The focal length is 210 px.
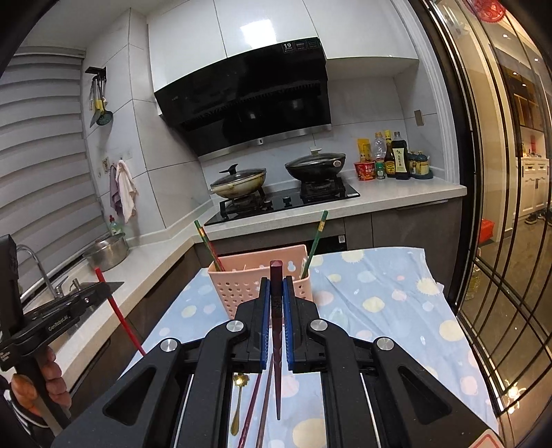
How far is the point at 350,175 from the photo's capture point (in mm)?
1304

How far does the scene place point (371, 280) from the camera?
0.467 metres

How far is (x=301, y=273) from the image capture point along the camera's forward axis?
0.411 m

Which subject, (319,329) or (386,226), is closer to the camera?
(319,329)

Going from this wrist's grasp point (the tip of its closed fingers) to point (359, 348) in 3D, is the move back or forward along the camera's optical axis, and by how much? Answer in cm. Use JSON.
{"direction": "back", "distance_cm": 6.3}

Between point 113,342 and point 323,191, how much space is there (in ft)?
3.502

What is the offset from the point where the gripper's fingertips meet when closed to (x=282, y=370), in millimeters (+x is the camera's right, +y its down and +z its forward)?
(7, 196, 174)

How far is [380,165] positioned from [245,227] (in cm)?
84.3

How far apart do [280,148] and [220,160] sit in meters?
0.419

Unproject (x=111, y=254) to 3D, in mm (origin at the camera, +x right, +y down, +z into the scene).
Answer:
(-782, 106, 784)

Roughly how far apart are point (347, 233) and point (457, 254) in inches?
26.67

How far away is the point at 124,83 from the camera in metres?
0.677

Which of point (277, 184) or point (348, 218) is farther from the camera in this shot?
point (277, 184)

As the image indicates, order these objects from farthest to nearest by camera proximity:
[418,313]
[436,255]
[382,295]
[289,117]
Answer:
[289,117] → [436,255] → [382,295] → [418,313]

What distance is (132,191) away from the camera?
87.1cm

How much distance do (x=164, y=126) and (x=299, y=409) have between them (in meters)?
1.323

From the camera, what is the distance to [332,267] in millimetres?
549

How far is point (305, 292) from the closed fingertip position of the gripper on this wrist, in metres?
0.268

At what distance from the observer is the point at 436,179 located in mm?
890

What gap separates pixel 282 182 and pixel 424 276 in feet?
3.643

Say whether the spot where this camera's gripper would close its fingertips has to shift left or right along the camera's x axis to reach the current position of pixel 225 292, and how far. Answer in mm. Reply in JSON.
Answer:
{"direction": "left", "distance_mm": 101}

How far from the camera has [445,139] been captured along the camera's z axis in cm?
72.4

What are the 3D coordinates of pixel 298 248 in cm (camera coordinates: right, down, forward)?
(4.0, 3.3, 40.7)

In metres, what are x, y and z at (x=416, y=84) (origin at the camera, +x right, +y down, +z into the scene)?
(0.775, -0.823, 0.784)

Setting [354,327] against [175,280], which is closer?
[354,327]

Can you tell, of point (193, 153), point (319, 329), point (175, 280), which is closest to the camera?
point (319, 329)

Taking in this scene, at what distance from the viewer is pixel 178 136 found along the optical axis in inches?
44.72
